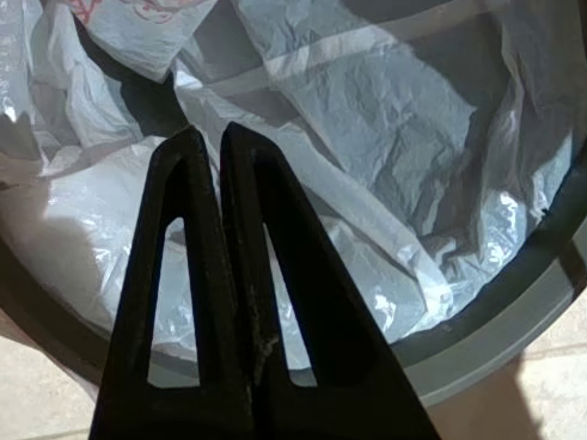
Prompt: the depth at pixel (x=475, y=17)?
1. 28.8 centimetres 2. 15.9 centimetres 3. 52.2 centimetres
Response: 1

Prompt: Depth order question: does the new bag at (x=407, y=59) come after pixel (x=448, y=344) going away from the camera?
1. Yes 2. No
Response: 1

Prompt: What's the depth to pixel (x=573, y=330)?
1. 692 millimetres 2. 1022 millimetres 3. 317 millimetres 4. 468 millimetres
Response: 1

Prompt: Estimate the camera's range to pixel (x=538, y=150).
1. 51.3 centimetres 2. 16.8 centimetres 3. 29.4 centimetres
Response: 3

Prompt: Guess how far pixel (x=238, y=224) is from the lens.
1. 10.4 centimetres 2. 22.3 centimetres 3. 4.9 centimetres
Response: 1

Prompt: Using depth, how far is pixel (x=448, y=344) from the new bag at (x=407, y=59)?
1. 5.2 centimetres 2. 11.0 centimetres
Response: 2

